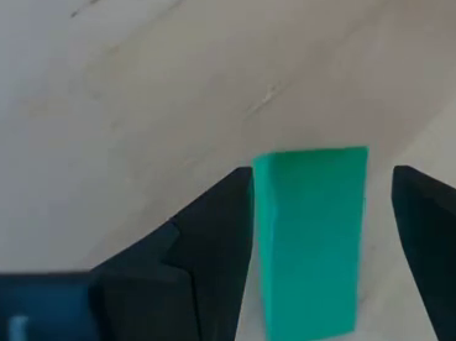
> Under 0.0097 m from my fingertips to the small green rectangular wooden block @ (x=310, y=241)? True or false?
False.
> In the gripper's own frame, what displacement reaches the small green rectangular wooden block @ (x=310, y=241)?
Left 0.002 m / down 0.022 m / forward 0.007 m.
